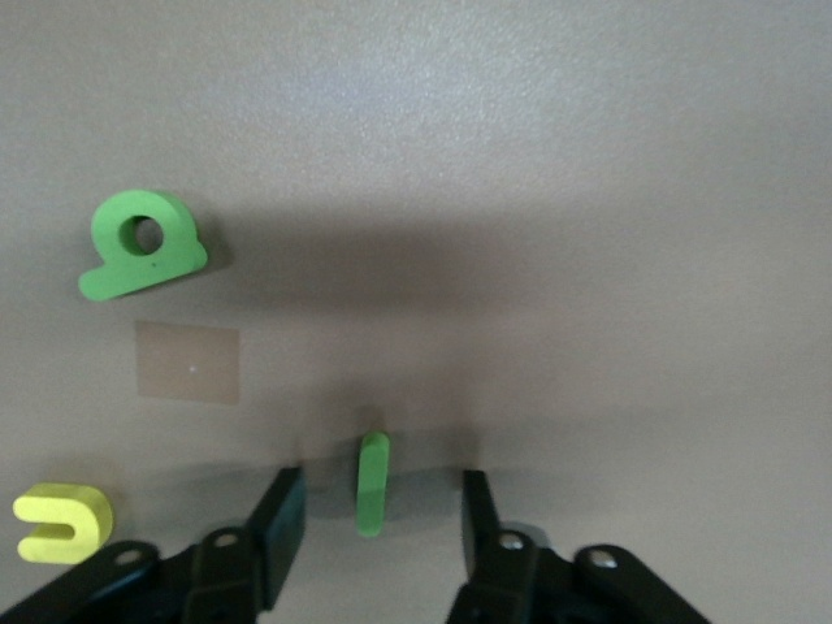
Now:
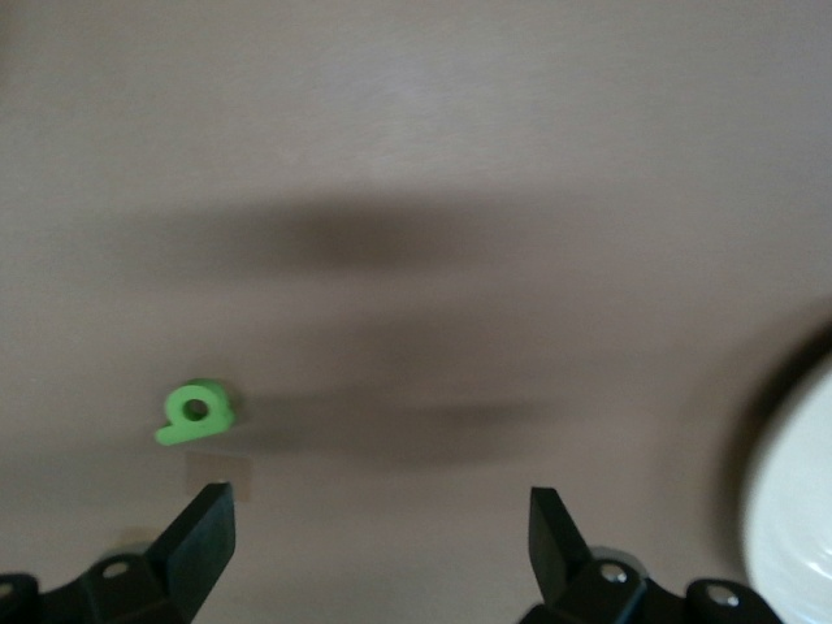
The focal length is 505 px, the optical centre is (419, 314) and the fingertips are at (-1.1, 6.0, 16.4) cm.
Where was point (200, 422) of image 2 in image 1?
[151, 258]
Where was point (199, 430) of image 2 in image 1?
[150, 273]
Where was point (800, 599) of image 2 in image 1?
out of view
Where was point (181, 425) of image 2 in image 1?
[119, 264]
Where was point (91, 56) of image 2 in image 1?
out of view
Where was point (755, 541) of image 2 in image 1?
out of view
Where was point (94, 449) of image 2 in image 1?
out of view
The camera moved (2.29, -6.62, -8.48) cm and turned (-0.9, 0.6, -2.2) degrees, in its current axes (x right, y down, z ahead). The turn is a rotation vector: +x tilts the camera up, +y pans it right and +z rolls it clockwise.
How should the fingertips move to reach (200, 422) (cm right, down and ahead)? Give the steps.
Same point in image 1: (151, 258)
Lens distortion: small
Without the rotation = (151, 258) rotated by (0.9, -0.6, 2.2) degrees = (146, 239)
Parallax in y = 239 - 422 = -183 px
Pixels from centre = 239 - 314 = -75 px
Depth = (focal length * move down - pixels from centre * move ahead) / parallax = (505 * (-6.62) - (-75) * (-8.48)) / (-183) = (-3343.1 - 636) / (-183) = -3979.1 / (-183) = 21.7 cm
Right of the camera = (x - centre x) * depth / focal length = (200 - 419) * 21.7 / 505 = -9.4 cm
Down from the camera = (y - centre y) * depth / focal length = (422 - 314) * 21.7 / 505 = 4.6 cm
Offset = (right, down, depth) - fingertips = (-9.4, 4.6, 21.7) - (-1.1, 6.0, 16.4) = (-8.3, -1.4, 5.3) cm
Would the fingertips close on that exact spot? no
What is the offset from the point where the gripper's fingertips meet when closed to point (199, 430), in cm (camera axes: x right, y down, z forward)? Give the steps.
Same point in image 1: (150, 273)
Lens distortion: small
Without the rotation = (150, 273) rotated by (0.9, -0.6, 2.2) degrees = (145, 254)
Parallax in y = 254 - 430 = -176 px
Pixels from centre = 254 - 314 = -60 px
Depth = (focal length * move down - pixels from centre * move ahead) / parallax = (505 * (-6.62) - (-60) * (-8.48)) / (-176) = (-3343.1 - 508.8) / (-176) = -3851.9 / (-176) = 21.9 cm
Right of the camera = (x - centre x) * depth / focal length = (199 - 419) * 21.9 / 505 = -9.5 cm
Down from the camera = (y - centre y) * depth / focal length = (430 - 314) * 21.9 / 505 = 5.0 cm
Offset = (right, down, depth) - fingertips = (-9.5, 5.0, 21.9) - (-1.1, 6.0, 16.4) = (-8.4, -1.0, 5.5) cm
Would the fingertips close on that exact spot? no
